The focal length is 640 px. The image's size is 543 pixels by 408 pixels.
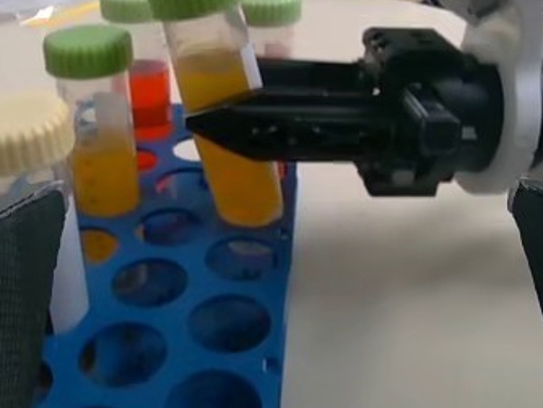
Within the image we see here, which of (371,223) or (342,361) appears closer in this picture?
(342,361)

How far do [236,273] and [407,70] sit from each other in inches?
3.90

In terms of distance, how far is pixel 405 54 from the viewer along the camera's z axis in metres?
0.23

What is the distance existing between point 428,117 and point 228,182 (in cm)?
8.3

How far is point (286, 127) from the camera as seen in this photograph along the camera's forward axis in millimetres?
231

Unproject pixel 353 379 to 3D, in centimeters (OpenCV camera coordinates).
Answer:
(3.1, 6.7, 25.7)

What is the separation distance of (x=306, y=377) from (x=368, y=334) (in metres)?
0.04

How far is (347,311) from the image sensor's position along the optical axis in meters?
0.29

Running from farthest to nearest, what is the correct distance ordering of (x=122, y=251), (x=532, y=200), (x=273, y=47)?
(x=273, y=47), (x=122, y=251), (x=532, y=200)

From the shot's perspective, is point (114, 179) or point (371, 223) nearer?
point (114, 179)

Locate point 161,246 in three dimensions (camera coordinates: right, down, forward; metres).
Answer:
(-0.044, 0.017, 0.255)

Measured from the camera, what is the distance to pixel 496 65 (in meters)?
0.24

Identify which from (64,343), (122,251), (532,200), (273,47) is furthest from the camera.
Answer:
(273,47)

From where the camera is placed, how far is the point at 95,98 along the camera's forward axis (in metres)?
0.25

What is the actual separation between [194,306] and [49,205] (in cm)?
13.7

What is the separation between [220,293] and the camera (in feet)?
0.75

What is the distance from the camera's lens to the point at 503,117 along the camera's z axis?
24.2 centimetres

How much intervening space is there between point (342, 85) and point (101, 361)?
0.14 metres

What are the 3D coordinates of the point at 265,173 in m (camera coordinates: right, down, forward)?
(-0.002, -0.013, 0.258)

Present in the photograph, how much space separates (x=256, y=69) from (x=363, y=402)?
131 mm

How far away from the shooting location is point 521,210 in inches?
4.03

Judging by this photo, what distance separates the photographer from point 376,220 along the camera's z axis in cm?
34.8
